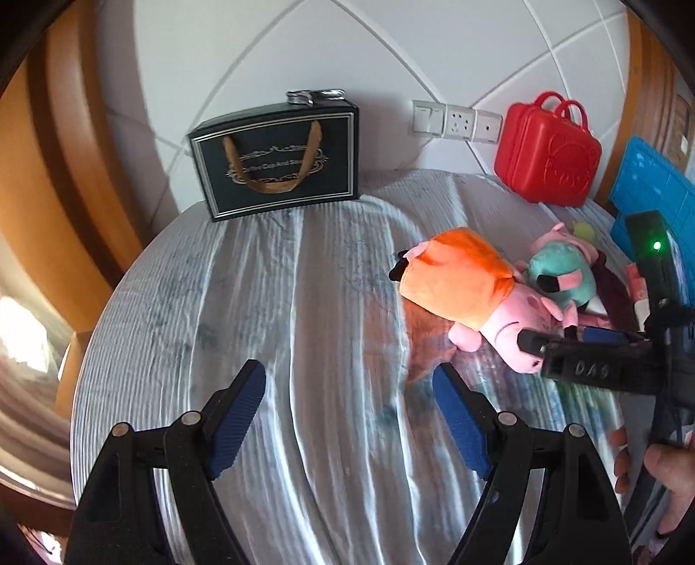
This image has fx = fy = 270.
> Is the camera closer to the surface at (217, 108) than to the surface at (570, 344)?
Options: Yes | No
No
> Camera distance of the surface at (402, 102)?
Options: 44.2 centimetres | 22.0 centimetres
44.2 centimetres
> What is the depth value of the surface at (205, 259)?
Options: 37.5 centimetres | 77.3 centimetres | 53.8 centimetres
37.5 centimetres
